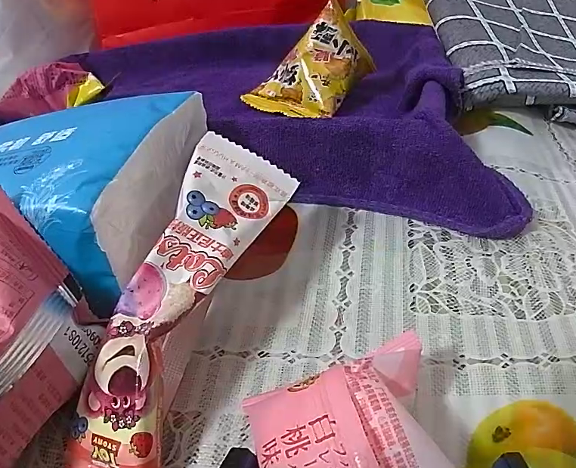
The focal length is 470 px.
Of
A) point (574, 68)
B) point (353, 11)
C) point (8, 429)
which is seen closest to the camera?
point (8, 429)

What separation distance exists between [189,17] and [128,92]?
8.6 centimetres

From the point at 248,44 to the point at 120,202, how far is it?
279mm

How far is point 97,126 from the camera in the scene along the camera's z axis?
0.554 ft

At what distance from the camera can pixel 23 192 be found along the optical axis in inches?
5.68

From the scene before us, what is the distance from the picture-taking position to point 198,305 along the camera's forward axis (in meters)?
0.147

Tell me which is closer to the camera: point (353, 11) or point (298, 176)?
point (298, 176)

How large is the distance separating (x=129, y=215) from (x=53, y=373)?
56mm

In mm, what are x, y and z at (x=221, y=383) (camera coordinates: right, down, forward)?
(-22, 46, 141)

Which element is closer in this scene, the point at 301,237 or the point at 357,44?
the point at 301,237

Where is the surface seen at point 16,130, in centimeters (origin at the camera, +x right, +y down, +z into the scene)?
(-13.3, -5.7, 19.6)

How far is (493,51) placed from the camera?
0.275m

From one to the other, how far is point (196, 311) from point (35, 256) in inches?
2.27

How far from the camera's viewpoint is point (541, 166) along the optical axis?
0.222 meters

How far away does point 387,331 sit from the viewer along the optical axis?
0.487 ft

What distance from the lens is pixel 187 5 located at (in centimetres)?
38.2

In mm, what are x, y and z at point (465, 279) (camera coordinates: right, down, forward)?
(65, 16, 162)

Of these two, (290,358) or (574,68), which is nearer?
(290,358)

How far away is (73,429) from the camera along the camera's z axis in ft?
0.404

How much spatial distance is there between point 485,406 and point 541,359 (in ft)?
0.092

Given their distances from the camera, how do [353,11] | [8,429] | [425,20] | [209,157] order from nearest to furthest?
[8,429], [209,157], [425,20], [353,11]

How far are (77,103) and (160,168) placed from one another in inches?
7.27

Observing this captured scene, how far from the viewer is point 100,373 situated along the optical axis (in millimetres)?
125
